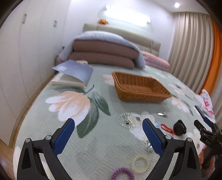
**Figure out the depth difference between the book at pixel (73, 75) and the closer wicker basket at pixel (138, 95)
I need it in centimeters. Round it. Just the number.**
5

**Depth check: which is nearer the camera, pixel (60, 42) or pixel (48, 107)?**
pixel (48, 107)

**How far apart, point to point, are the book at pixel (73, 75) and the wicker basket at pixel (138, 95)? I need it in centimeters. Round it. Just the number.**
29

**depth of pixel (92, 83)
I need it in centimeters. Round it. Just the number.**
41

